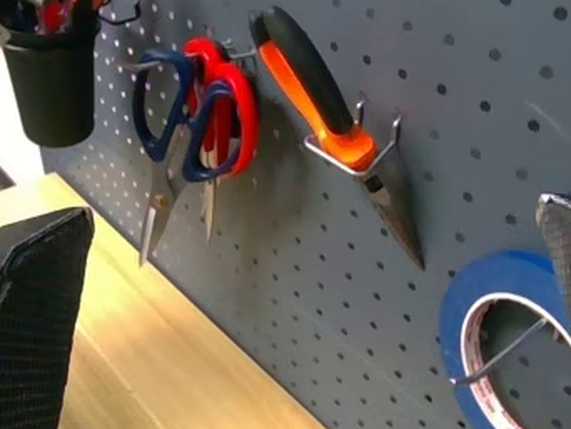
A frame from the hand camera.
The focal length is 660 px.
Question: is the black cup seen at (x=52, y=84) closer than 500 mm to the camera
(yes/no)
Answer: yes

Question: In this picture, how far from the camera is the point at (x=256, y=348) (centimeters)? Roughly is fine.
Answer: 58 cm

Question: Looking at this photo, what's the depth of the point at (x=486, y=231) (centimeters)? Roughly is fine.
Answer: 33 cm

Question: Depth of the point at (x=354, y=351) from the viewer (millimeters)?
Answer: 461 mm

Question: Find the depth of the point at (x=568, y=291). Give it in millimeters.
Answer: 101 mm

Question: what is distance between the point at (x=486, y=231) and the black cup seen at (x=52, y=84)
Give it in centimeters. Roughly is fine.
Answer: 29 cm

